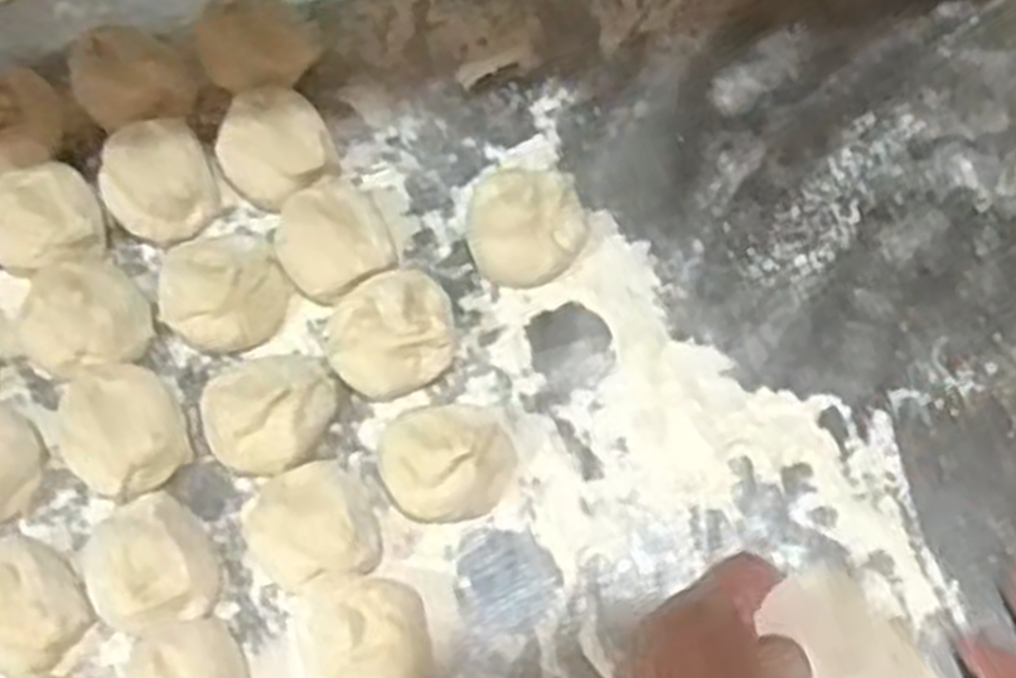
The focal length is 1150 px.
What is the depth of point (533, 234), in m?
0.493
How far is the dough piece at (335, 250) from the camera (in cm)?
51.0
